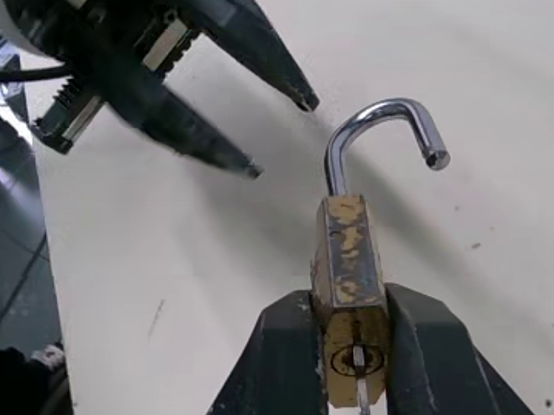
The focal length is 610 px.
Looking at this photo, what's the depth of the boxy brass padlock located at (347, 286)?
8.9 centimetres.
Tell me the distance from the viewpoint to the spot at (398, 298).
9.0 centimetres.
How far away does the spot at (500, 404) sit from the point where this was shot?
6.6 centimetres.
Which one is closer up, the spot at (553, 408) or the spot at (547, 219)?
The spot at (553, 408).
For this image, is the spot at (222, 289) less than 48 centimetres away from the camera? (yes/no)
Yes.
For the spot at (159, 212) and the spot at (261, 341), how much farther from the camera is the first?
19.5 centimetres.
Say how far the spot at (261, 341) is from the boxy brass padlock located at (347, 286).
1.8 centimetres.
